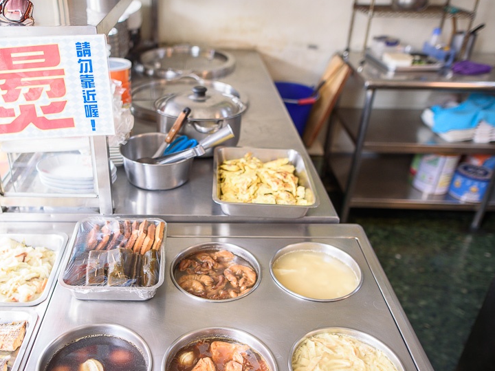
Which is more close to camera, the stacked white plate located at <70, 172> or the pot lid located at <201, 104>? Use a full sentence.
Looking at the stacked white plate located at <70, 172> and the pot lid located at <201, 104>, the camera sits closer to the stacked white plate.
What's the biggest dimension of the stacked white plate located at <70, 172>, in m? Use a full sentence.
Judging from the image, the stacked white plate located at <70, 172> is about 0.19 m long.
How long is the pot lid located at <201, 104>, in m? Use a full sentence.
The object referred to as the pot lid located at <201, 104> is roughly 0.26 m long.
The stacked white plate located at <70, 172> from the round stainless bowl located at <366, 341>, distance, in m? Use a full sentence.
Measured point to point, the stacked white plate located at <70, 172> and the round stainless bowl located at <366, 341> are 0.76 m apart.
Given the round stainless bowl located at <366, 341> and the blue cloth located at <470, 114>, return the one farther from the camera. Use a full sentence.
Of the round stainless bowl located at <366, 341> and the blue cloth located at <470, 114>, the more remote from the camera is the blue cloth.
